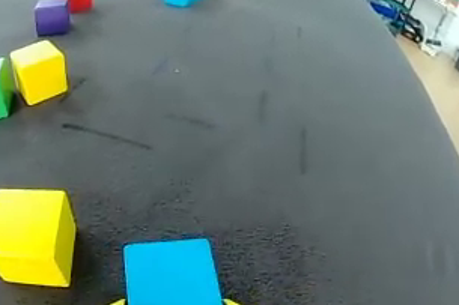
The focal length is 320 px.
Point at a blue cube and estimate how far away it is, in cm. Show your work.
Pixel: (173, 298)
Opposite edges: (126, 294), (218, 287)
Size in the image = √((218 − 126)² + (294 − 287)²) = 92 px
Actual size ≈ 2.8 cm
Distance from the camera = focal length × actual size ÷ size in the image = 320 × 2.8 ÷ 92 = 9.7 cm
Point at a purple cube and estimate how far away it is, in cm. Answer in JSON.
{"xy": [53, 20], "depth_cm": 24.6}
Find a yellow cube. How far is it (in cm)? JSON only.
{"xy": [27, 244], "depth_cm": 10.3}
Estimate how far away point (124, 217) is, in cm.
14.7
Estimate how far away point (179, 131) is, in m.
0.189
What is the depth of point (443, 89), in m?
2.290
